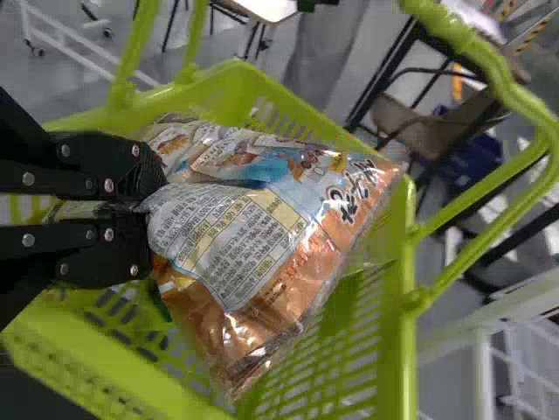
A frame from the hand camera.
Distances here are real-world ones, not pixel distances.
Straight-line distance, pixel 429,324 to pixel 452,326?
They're about 136.3 cm apart.

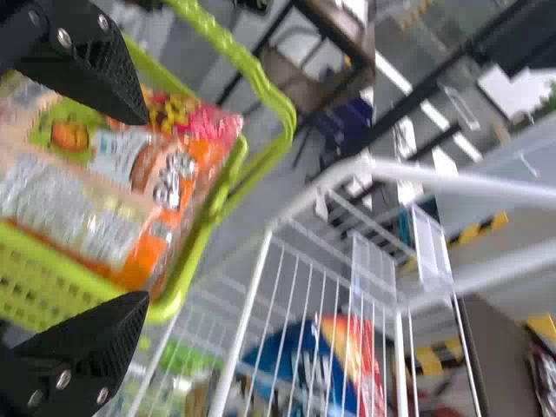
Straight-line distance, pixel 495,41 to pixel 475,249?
They're about 101.1 cm apart.

